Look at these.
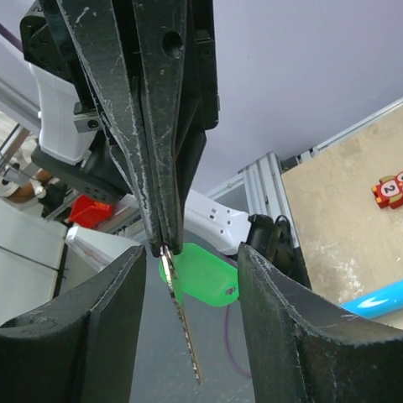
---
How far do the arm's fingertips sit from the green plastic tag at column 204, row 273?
0.017 m
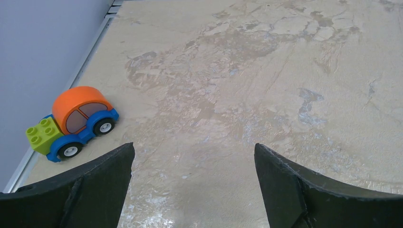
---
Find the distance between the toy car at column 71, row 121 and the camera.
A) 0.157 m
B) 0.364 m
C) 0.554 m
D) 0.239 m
D)
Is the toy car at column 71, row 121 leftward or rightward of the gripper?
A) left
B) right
A)
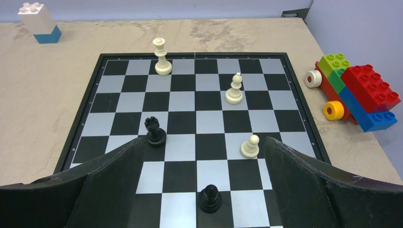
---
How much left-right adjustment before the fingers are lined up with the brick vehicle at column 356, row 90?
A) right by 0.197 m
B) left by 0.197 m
A)
